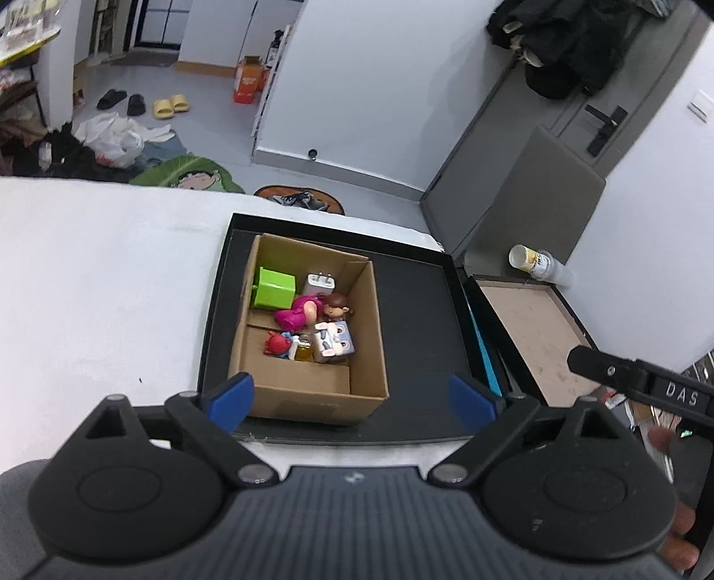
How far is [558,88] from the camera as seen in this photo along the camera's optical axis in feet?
2.786

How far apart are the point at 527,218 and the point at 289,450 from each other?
2.536 ft

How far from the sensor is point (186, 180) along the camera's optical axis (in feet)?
3.893

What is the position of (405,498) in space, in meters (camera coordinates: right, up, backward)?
(0.010, -0.037, -0.053)

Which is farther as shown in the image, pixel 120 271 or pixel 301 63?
pixel 301 63

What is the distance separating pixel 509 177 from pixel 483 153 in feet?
2.531

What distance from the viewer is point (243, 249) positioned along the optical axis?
1.659 feet

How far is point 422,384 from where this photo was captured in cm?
47.2

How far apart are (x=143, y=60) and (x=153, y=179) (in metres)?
1.861

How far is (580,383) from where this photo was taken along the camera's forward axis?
64.9 cm

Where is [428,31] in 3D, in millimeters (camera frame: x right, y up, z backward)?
(308, 1107, -1016)

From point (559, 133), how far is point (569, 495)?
1.296m

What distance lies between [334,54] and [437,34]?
44.9 centimetres

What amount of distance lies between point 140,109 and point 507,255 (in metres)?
1.917

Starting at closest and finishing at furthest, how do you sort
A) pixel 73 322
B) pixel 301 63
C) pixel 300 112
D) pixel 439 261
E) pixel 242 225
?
pixel 73 322, pixel 242 225, pixel 439 261, pixel 301 63, pixel 300 112

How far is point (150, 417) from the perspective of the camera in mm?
78

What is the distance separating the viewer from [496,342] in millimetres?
615

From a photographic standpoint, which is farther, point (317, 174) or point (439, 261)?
point (317, 174)

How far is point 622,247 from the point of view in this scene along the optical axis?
71.2cm

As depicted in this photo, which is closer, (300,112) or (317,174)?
(300,112)

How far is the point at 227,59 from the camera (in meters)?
1.868

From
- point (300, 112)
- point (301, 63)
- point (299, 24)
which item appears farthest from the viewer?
point (300, 112)

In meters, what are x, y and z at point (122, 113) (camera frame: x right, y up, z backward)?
(-1.283, 1.019, -1.284)
